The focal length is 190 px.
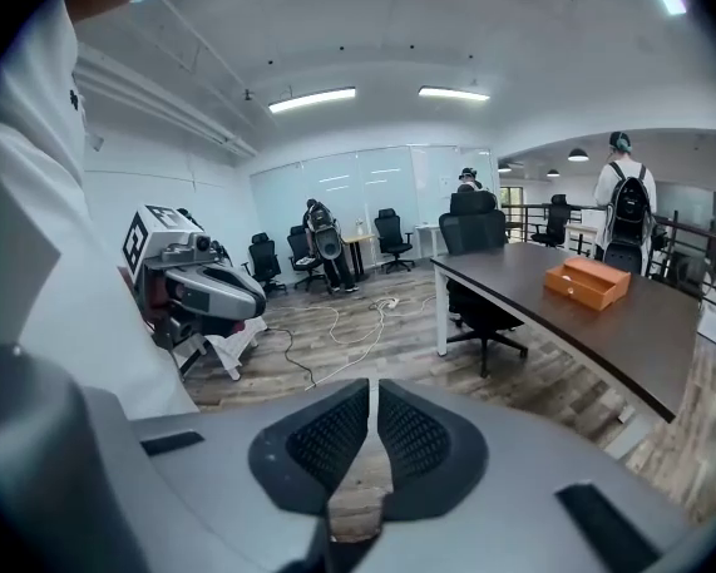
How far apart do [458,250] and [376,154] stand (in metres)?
3.100

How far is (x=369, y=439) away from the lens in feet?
2.883

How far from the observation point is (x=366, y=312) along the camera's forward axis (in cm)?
220.3

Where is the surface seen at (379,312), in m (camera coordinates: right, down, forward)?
(0.245, 0.304, 2.152)

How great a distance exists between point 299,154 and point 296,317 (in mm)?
3094

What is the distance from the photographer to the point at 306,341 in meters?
1.851

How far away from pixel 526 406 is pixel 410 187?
388.6 centimetres

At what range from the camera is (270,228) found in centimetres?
361.4

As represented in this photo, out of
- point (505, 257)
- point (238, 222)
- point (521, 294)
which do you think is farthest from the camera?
point (238, 222)

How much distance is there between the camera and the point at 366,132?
3.114 metres

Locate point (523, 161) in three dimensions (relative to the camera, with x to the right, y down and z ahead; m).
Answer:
(4.675, -3.635, 3.688)

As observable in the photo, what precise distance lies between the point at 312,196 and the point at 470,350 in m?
3.615

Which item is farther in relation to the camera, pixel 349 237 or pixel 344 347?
pixel 349 237

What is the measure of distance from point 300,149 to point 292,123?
0.599 metres

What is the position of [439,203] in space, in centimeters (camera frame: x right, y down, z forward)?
(172.0, -177.5, 363.9)

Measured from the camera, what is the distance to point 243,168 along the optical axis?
3173 mm

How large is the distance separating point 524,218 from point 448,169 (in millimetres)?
2095

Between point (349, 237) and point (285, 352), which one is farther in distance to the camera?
point (349, 237)

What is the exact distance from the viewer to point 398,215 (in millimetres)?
3675

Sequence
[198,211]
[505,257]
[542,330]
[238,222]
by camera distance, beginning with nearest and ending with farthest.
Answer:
[542,330] → [505,257] → [198,211] → [238,222]

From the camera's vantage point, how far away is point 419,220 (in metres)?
3.720

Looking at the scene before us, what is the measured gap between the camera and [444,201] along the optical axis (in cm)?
362.5

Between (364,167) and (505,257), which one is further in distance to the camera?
(364,167)
